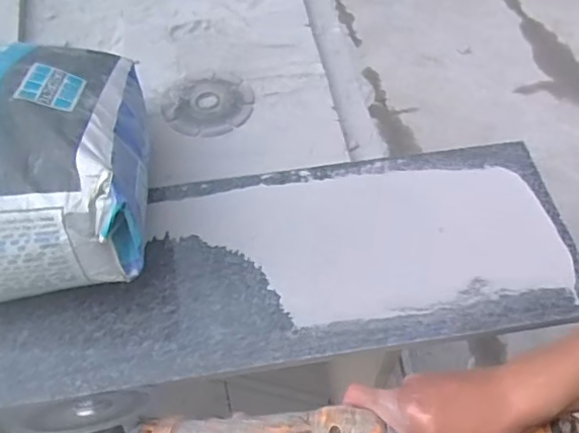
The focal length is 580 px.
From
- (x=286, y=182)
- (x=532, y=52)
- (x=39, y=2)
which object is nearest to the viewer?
(x=286, y=182)

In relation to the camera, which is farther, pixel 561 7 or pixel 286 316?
pixel 561 7

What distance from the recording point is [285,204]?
0.579 metres

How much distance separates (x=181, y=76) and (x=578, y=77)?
1.446 meters

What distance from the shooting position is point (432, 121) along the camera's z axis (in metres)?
1.658

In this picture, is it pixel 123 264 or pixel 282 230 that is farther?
pixel 282 230

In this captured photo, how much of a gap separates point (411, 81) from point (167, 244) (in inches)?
53.04

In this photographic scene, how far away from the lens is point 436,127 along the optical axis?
1.652 meters

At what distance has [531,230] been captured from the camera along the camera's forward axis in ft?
1.851

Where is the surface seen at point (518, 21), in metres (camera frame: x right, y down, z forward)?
(0.732, -0.622, 1.859)

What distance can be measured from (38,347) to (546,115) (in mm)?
1546

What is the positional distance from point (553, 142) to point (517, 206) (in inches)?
45.81

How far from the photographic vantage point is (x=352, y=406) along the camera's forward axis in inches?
16.44

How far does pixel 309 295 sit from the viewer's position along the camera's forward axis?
525mm

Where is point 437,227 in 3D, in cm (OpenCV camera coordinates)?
(14.5, 1.0, 57.0)

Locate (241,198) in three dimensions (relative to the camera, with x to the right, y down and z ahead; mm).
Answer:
(-48, -18, 584)

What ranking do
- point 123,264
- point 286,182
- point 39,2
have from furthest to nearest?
point 39,2 > point 286,182 > point 123,264

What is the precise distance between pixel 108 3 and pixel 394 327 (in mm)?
602

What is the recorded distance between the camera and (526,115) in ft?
5.442

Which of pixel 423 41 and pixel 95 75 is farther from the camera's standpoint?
pixel 423 41

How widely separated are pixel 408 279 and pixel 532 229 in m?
0.138

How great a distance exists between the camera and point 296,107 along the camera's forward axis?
0.682m

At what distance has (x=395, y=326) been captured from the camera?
50.8cm
